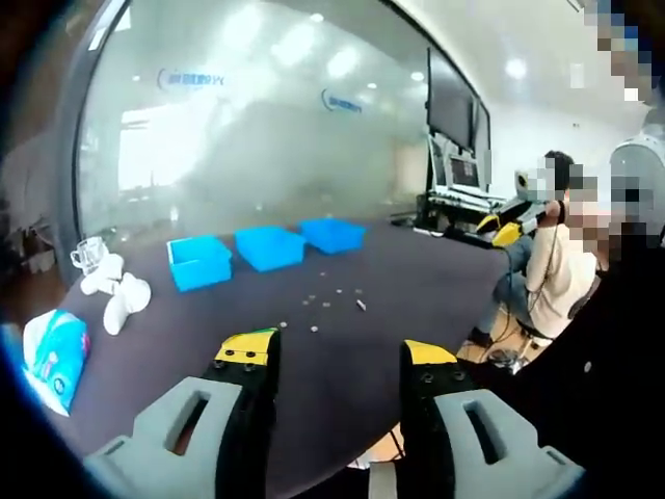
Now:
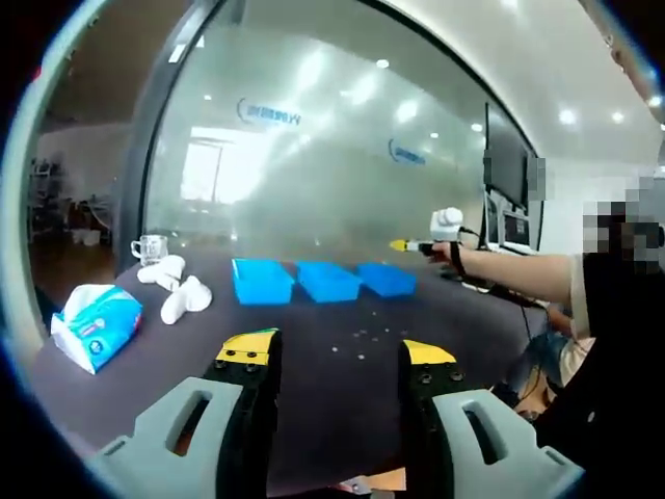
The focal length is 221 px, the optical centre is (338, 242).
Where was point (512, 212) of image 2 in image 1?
[459, 155]
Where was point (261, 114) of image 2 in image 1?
[182, 81]
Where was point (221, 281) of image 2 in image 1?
[158, 270]
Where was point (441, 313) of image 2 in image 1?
[395, 264]
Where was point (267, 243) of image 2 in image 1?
[204, 217]
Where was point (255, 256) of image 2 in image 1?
[194, 233]
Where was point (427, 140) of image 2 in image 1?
[364, 90]
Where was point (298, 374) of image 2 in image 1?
hidden
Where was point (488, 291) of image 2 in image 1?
[442, 235]
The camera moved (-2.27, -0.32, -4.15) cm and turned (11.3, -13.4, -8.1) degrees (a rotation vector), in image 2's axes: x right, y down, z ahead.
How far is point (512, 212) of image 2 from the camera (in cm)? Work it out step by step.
Match in image 1: (459, 155)
Lens distortion: too large to triangulate
Depth by eye ≈ 121.9 cm
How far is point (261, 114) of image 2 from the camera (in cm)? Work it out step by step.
Match in image 1: (182, 81)
Lens distortion: too large to triangulate
Depth by eye ≈ 65.1 cm
